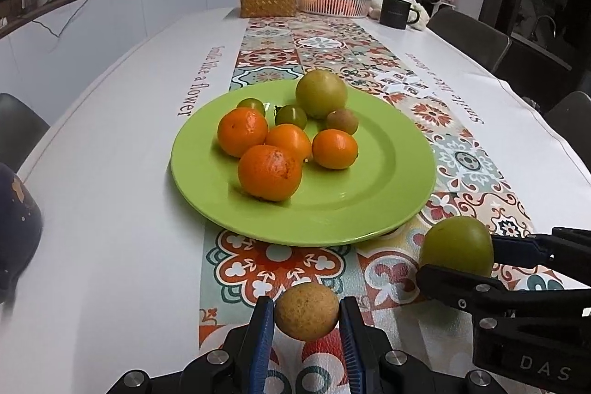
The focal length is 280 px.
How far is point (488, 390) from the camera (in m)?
0.056
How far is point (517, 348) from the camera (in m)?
0.071
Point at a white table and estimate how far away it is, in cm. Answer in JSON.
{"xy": [93, 242], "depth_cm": 17.1}
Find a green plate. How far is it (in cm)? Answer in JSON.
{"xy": [370, 205], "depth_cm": 18.6}
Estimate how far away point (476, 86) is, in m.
0.414
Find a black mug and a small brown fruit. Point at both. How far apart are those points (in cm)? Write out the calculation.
Black mug: pixel (395, 11), depth: about 60.2 cm
Small brown fruit: pixel (306, 312), depth: about 10.8 cm
Gap across the image: about 71.1 cm
Depth gap = 60.2 - 10.8 = 49.4 cm
Distance = sqrt(gap across the image^2 + depth gap^2) = sqrt(71.1^2 + 49.4^2) = 86.6 cm
